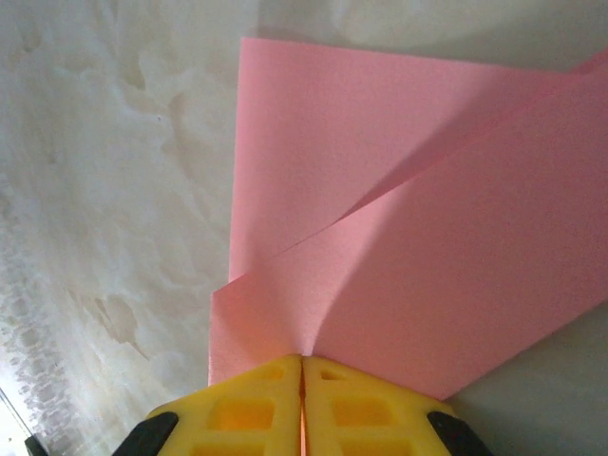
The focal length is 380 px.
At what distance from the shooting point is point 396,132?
61 mm

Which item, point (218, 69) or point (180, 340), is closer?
point (218, 69)

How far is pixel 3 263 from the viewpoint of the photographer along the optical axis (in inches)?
11.54

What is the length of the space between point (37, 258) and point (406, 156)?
0.800 feet

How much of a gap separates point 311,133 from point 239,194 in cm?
2.7

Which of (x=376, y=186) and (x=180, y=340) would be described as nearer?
(x=376, y=186)

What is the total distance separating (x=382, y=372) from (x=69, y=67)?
14.1cm

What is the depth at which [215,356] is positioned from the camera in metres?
0.117

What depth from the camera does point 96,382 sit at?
0.719 ft

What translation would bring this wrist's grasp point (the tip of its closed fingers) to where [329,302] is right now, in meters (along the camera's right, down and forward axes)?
(0.005, -0.020, -0.014)

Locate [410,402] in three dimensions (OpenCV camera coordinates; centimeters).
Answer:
(1.9, 3.1, 6.7)

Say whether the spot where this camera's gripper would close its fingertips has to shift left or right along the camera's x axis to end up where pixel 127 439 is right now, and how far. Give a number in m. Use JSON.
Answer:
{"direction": "left", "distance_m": 0.028}

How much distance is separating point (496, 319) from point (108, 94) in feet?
0.404

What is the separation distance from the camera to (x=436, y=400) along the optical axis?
68 millimetres

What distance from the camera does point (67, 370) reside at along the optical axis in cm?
25.5

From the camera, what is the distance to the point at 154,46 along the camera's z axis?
0.096 m

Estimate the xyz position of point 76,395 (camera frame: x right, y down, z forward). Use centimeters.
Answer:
(-16.0, 11.5, 25.9)

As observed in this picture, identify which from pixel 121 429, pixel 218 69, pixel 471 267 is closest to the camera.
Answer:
pixel 471 267

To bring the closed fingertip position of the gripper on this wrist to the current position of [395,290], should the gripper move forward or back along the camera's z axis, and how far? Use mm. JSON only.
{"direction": "back", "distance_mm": 25}

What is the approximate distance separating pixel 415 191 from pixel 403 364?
34mm

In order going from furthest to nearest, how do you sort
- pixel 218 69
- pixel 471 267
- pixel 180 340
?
1. pixel 180 340
2. pixel 218 69
3. pixel 471 267

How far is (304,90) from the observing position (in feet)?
0.230

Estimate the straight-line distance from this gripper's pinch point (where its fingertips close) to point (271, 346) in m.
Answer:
0.011

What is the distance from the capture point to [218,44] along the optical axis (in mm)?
81

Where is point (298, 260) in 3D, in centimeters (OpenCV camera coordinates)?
(-0.1, 0.6, 8.2)

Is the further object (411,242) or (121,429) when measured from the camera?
(121,429)

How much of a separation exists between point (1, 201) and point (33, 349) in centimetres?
13.9
